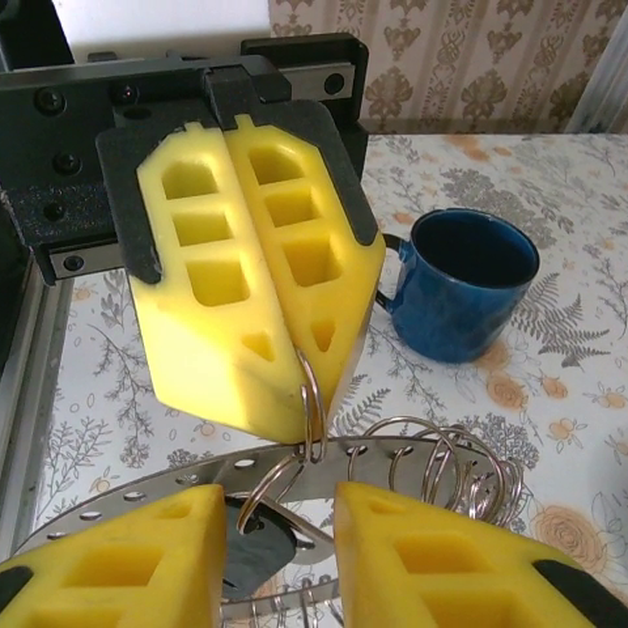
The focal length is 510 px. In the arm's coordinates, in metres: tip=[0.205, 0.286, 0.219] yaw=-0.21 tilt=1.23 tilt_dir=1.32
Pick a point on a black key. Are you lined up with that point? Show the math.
Black key: pixel (251, 556)
Going straight down, the gripper lands at: (275, 535)
Gap right in the image ≈ -0.004 m
Gap up in the image ≈ 0.000 m
Image right, in the arm's axes = (cos(yaw), sin(yaw)) = (cos(-0.21), sin(-0.21)) = (0.978, -0.208)
Image up, in the arm's axes = (-sin(yaw), cos(yaw)) = (0.208, 0.978)
Move = gap right × image right + gap up × image up = -0.004 × (0.978, -0.208) + 0.000 × (0.208, 0.978) = (-0.004, 0.001) m
New position = tip + move = (0.205, 0.286) + (-0.004, 0.001) = (0.201, 0.287) m
Length of the move = √((-0.004)² + 0.001²) = 0.004 m
Lined up (within 0.02 m)? 0.004 < 0.02, so yes
